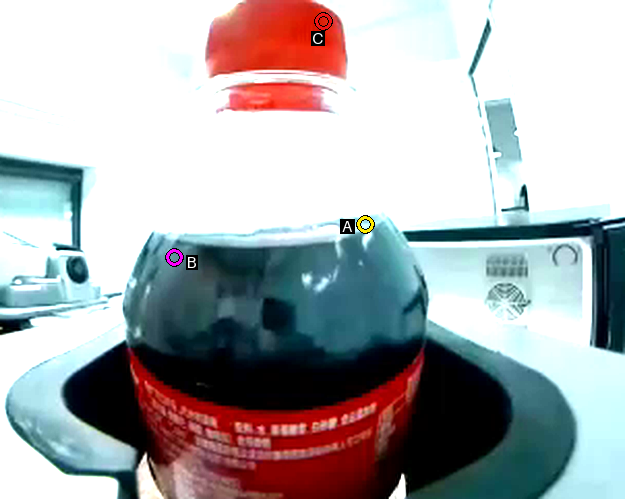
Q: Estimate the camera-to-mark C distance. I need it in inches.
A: 2.0 inches
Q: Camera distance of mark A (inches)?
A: 2.5 inches
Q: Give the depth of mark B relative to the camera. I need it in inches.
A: 2.2 inches
